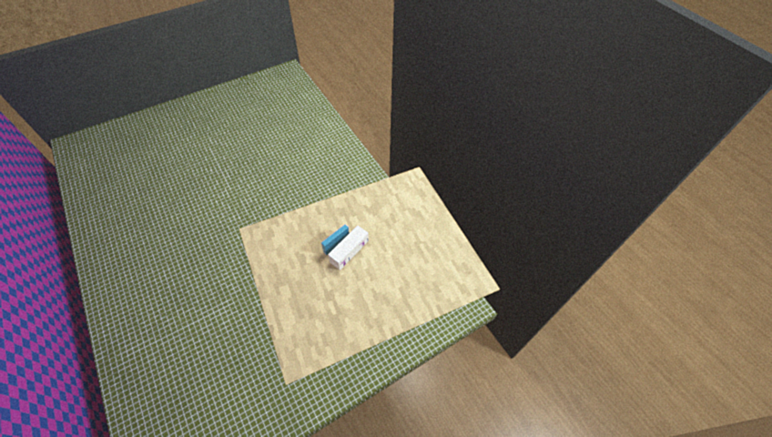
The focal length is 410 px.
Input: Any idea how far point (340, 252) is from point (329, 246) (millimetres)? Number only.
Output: 29
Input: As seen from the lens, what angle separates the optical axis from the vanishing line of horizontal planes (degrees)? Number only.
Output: 56
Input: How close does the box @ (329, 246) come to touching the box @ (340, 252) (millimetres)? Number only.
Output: 9
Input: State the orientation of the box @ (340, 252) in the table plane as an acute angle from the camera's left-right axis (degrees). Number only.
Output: 51
